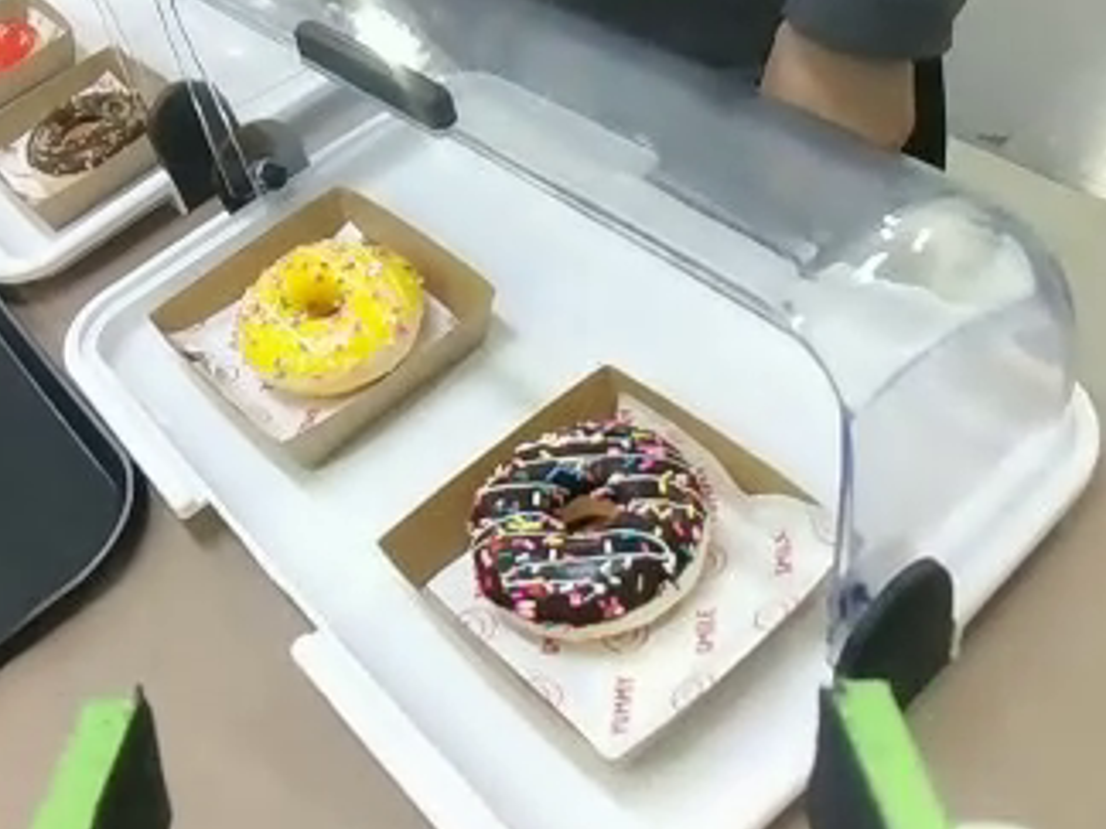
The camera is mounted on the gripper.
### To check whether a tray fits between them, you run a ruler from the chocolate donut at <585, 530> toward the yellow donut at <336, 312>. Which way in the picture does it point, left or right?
left

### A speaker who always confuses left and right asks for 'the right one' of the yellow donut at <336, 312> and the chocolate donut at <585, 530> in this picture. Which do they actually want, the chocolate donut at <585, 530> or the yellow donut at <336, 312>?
the yellow donut

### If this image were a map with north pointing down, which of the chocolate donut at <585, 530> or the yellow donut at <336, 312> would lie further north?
the chocolate donut

